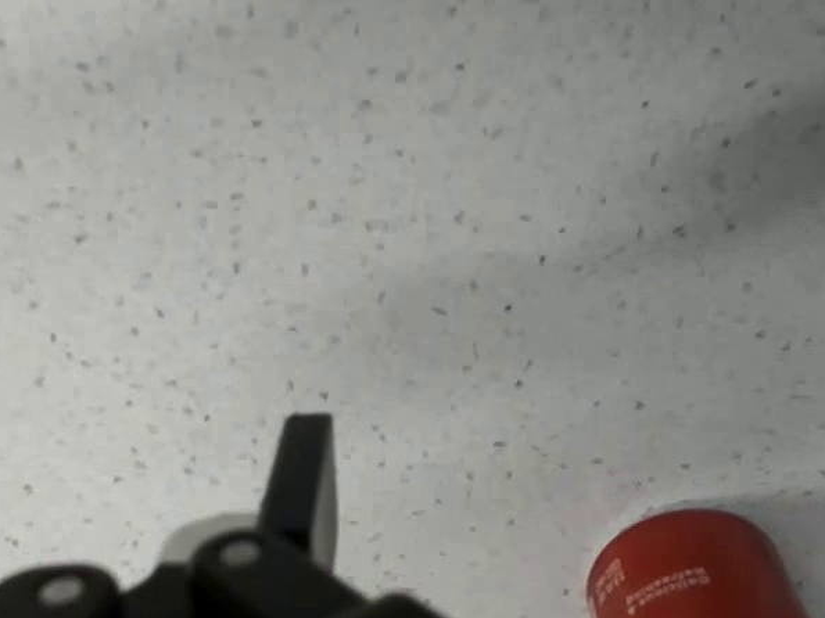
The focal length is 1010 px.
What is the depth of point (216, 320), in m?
0.256
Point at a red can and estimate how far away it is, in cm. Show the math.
Position in the image: (692, 597)
Opposite edges: (587, 586), (792, 586)
Apparent span = 792 - 587 = 205 px
Real span ~ 5.5 cm
Distance = focal length * real span / apparent span = 1010 * 5.5 / 205 = 27.1 cm
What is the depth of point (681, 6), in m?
0.220
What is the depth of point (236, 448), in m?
0.275
